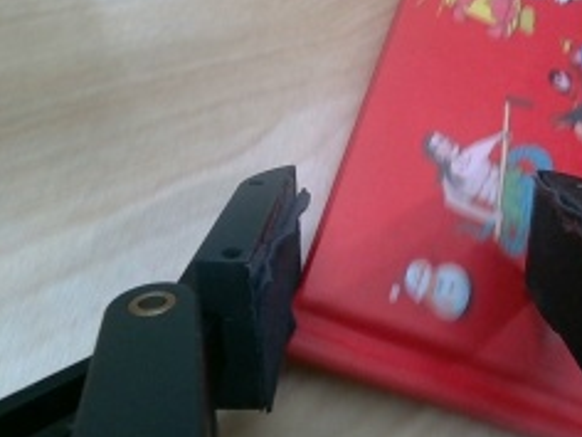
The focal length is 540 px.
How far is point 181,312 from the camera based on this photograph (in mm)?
66

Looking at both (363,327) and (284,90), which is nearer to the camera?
(363,327)

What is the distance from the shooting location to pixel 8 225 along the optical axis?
108 millimetres

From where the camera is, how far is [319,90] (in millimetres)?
129

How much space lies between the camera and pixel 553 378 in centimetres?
8.9

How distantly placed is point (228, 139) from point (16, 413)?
0.070m

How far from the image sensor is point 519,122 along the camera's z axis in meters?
0.115

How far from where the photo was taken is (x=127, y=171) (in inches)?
4.51

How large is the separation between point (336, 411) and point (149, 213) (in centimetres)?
5.3

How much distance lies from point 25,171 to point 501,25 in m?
0.115

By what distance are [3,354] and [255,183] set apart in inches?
2.05

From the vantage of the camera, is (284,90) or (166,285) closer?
(166,285)

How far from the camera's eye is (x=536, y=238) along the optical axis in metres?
0.089

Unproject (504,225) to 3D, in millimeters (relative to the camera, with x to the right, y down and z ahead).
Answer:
(41, 1, 99)

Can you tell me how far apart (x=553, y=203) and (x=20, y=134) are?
0.337 ft

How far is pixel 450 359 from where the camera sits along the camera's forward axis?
3.55 inches

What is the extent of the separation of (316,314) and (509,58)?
0.082 meters

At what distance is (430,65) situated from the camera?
119 mm

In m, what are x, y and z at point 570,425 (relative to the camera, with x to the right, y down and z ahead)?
(0.048, 0.036, 0.088)

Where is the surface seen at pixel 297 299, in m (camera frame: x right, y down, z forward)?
(0.001, 0.014, 0.091)

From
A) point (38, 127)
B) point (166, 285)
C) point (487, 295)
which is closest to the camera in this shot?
point (166, 285)

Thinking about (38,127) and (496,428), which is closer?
(496,428)

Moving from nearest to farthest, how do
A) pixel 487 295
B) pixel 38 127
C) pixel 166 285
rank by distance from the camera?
pixel 166 285 < pixel 487 295 < pixel 38 127
